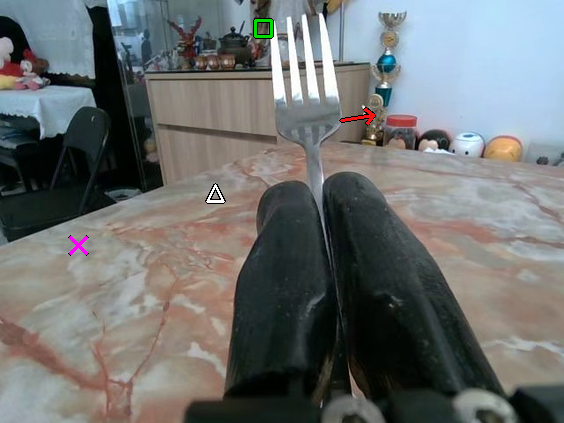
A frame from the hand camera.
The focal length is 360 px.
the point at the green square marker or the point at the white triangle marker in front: the point at the white triangle marker
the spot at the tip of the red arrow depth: 127 cm
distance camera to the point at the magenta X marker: 41 cm
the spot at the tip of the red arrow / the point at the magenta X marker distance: 110 cm
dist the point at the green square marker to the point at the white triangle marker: 90 cm
